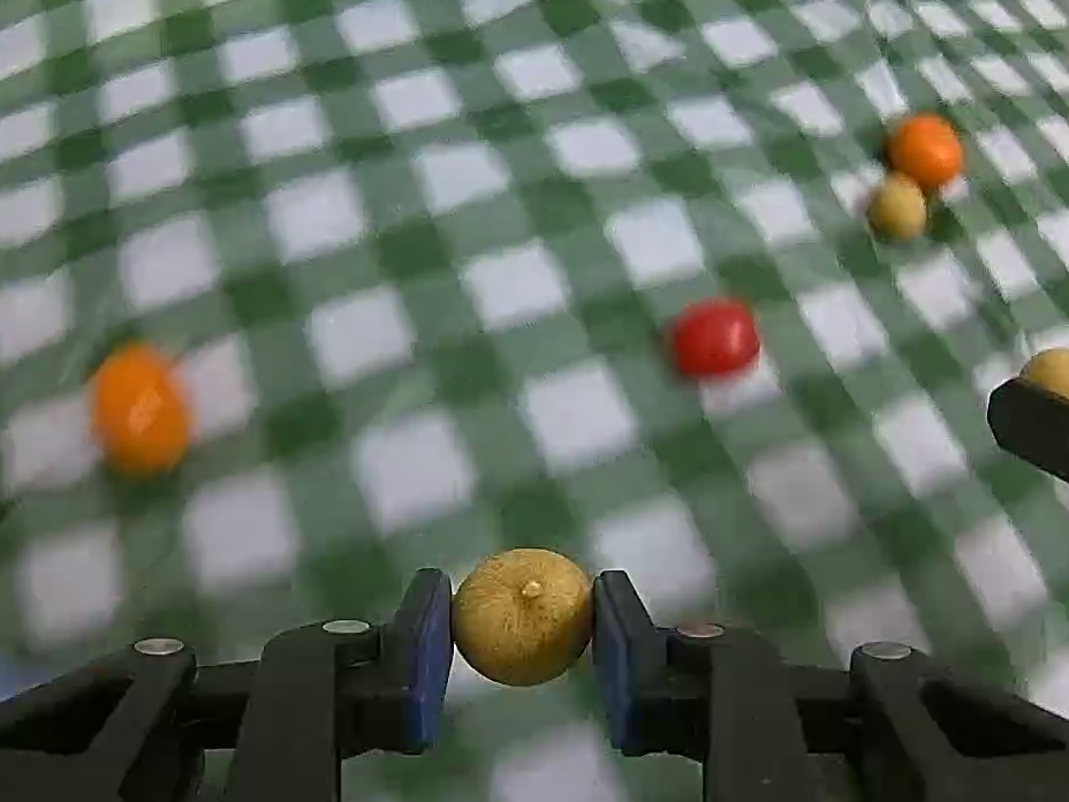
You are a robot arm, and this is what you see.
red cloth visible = No
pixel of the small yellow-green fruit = (897, 205)
